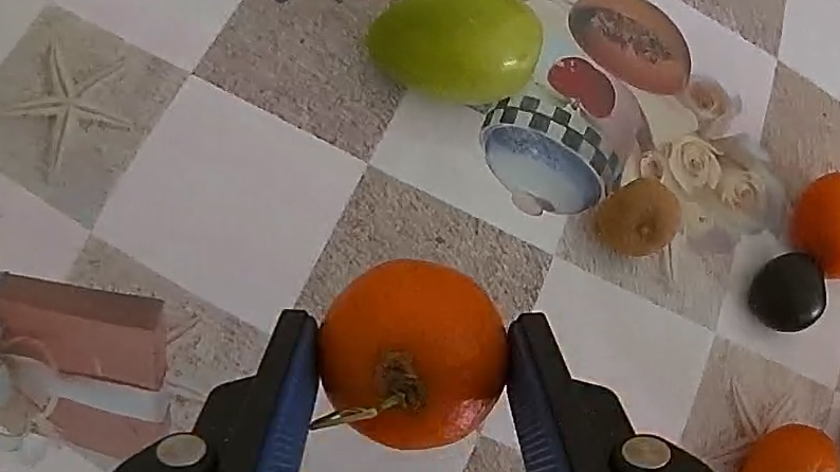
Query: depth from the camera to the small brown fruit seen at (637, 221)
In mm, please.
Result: ~194 mm
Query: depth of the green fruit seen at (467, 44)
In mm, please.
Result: ~191 mm
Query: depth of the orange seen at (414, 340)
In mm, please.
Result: ~110 mm
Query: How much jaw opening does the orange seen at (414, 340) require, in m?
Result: ~0.035 m
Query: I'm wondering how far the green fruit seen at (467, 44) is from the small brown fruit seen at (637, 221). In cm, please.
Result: ~7.6 cm
